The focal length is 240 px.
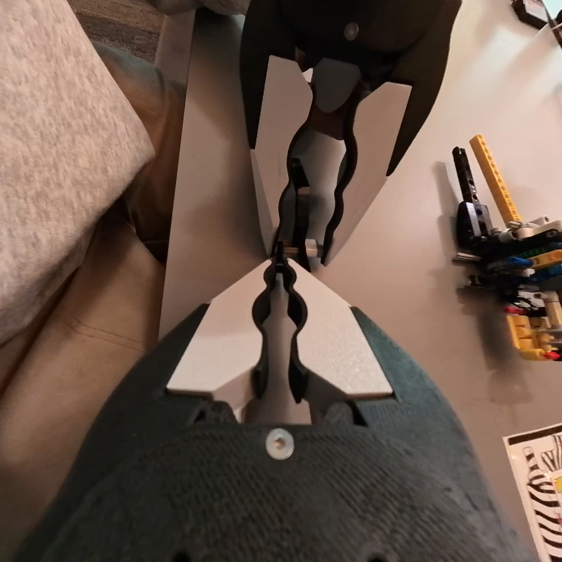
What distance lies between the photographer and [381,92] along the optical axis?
11.6 centimetres

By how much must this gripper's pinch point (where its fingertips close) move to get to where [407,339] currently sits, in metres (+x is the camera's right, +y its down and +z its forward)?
(0.093, 0.058, 0.021)

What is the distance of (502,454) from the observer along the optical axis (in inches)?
6.50

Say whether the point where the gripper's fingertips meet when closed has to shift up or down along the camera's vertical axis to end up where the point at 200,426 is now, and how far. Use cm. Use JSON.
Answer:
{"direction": "down", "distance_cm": 4.7}

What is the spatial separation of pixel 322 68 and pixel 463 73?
30.9 centimetres

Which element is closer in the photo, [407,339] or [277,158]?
[277,158]

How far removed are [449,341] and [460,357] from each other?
0.046 ft

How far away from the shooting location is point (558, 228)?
166mm

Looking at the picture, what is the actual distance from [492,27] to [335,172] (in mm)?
435

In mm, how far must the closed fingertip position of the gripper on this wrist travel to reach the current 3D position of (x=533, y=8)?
652

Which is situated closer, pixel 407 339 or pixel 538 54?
pixel 407 339

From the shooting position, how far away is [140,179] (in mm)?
227

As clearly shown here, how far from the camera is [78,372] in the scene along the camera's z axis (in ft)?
0.499

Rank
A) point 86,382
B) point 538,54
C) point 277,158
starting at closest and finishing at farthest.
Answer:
point 277,158, point 86,382, point 538,54

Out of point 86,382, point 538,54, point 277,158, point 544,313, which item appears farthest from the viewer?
point 538,54

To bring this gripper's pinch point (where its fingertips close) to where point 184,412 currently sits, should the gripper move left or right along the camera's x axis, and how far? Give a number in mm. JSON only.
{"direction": "left", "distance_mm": 24}

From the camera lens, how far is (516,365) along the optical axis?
0.191 meters

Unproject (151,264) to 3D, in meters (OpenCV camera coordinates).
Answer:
(-0.113, -0.014, 0.205)

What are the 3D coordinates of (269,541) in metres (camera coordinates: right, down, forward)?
(-0.002, 0.042, 0.038)

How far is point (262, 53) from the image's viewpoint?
0.111 meters

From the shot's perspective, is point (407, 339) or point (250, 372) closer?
point (250, 372)

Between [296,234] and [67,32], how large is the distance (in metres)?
0.187

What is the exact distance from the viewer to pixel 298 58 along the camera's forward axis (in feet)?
0.414

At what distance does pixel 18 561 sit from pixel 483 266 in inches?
11.42

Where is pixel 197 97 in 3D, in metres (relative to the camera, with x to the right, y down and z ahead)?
(-0.067, -0.146, 0.188)

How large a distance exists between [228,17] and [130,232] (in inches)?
8.74

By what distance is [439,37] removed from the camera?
10.7 cm
